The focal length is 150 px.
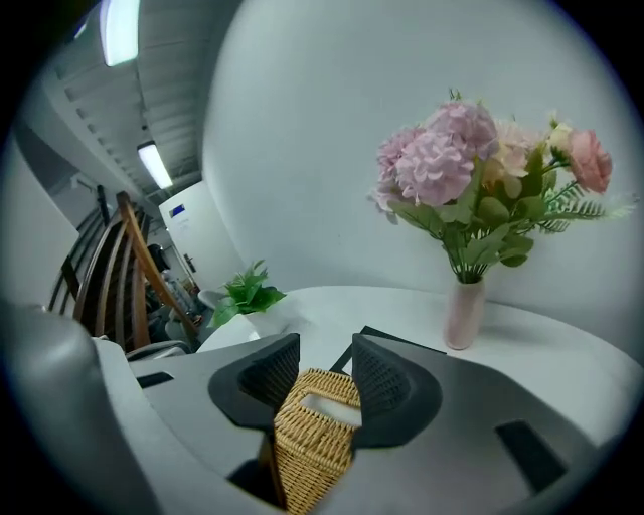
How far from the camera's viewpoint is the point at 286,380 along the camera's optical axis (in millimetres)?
79

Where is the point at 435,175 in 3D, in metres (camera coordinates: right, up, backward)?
(0.063, 0.048, -0.069)

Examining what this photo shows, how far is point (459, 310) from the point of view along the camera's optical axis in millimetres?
160

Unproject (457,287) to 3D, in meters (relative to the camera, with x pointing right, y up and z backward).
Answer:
(0.172, -0.037, -0.160)

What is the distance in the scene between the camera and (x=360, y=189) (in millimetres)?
325

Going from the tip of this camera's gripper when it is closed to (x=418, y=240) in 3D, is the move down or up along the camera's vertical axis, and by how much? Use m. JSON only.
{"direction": "up", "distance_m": 0.091}

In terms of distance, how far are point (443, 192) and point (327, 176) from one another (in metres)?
0.350

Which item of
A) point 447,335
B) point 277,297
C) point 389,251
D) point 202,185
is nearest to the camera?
point 447,335

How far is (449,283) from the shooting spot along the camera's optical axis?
0.270 m

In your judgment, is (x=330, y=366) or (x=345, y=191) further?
(x=345, y=191)

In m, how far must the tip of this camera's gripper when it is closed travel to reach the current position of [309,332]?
0.259

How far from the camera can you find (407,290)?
34.3 cm

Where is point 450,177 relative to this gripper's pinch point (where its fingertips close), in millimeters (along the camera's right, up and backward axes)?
(78, 99, 41)

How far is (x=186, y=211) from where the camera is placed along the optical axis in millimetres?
1793

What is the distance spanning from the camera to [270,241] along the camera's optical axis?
0.891 metres

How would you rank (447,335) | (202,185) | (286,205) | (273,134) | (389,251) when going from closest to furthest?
1. (447,335)
2. (389,251)
3. (273,134)
4. (286,205)
5. (202,185)

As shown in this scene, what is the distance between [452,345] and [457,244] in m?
0.170

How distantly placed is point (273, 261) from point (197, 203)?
195.3 centimetres

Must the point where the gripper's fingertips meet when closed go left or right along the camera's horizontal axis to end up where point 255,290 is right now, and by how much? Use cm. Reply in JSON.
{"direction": "left", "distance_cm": 12.3}

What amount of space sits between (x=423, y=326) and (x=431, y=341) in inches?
1.43

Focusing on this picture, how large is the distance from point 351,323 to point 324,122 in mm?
472

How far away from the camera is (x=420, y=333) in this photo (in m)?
0.231

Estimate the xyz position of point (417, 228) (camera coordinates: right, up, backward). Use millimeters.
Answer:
(186, 61, -277)

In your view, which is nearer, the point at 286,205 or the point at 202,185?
the point at 286,205

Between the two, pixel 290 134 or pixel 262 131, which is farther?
pixel 262 131

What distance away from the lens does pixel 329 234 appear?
47.5 cm

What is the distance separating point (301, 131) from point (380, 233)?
13.97 inches
